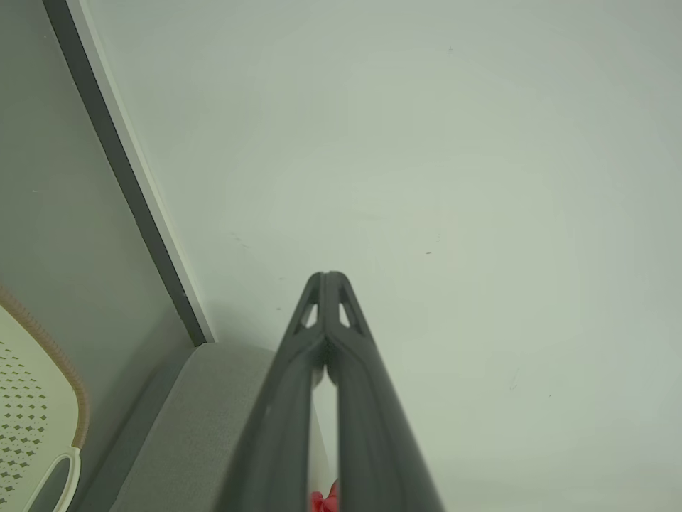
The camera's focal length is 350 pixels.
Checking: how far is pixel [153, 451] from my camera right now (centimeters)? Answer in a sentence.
It's about 56.1 centimetres away.
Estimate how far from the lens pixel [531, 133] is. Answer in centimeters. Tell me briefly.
About 56.1 centimetres from the camera.
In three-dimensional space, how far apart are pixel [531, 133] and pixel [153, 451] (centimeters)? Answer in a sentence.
My estimate is 82.0 centimetres.
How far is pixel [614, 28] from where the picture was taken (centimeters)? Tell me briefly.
47.7 centimetres from the camera.
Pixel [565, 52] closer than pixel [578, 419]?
Yes.
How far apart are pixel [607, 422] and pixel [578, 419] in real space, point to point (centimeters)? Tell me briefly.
Estimated: 6.8 centimetres.
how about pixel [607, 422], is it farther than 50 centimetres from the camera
Yes.
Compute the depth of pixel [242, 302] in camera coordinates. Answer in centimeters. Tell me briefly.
75.6 centimetres from the camera.
